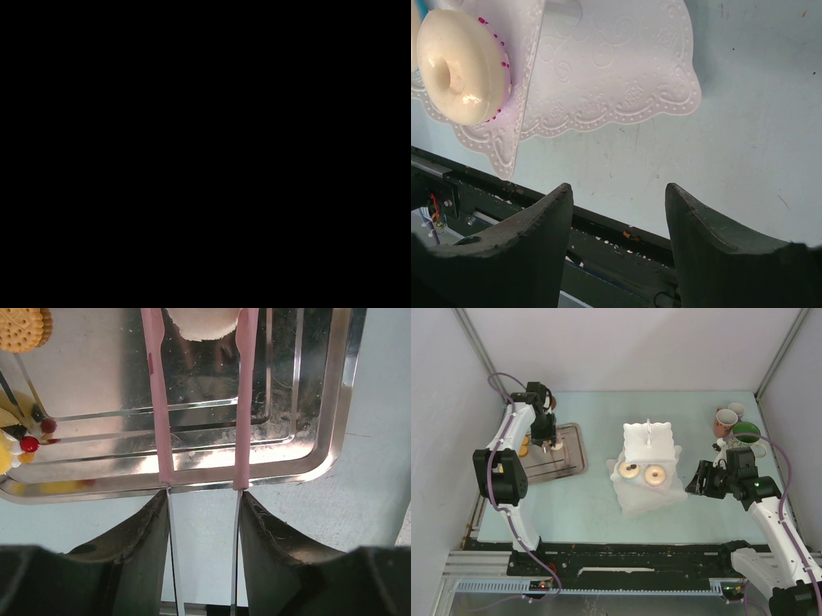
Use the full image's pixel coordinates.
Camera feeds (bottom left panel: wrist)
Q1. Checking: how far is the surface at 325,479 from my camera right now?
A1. 0.287 m

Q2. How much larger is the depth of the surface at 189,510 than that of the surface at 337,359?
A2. 0.100 m

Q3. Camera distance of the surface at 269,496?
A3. 0.299 m

